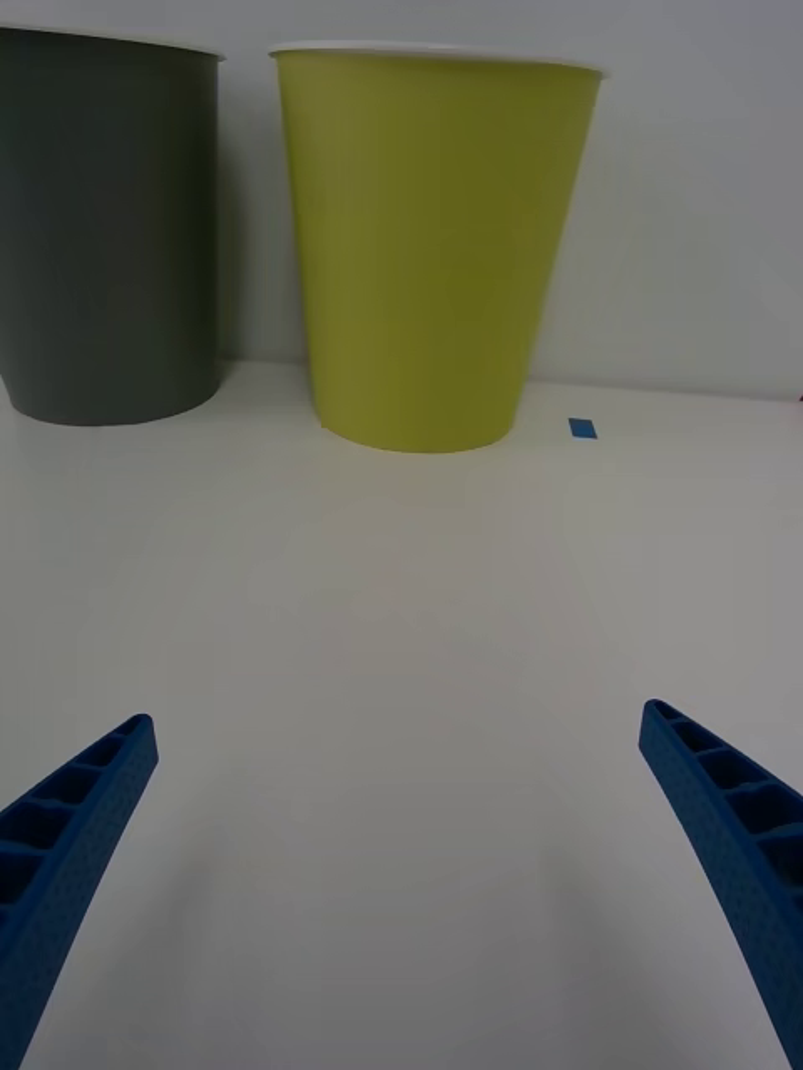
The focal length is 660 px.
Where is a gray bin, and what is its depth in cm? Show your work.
Position in the image: (107, 234)
Endpoints: (111, 39), (111, 425)
Apparent size = 425 - 39 = 386 px
Physical size ≈ 22.8 cm
Distance from the camera = focal length × physical size / apparent size = 660 × 22.8 / 386 = 39.0 cm
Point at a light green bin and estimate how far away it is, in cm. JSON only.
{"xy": [434, 251], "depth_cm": 37.6}
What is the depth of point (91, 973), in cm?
17.4
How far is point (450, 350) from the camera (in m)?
0.415
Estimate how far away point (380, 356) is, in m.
0.421
